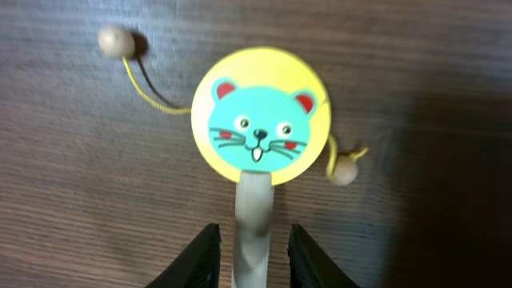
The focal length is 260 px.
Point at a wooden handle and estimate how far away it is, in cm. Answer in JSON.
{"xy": [254, 204], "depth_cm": 9.8}
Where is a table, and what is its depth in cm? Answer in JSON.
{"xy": [72, 176], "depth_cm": 11.4}
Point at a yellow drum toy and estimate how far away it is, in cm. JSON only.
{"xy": [260, 116], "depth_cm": 9.5}
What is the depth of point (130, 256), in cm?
12.5
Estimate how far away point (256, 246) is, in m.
0.099
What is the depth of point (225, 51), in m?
0.098
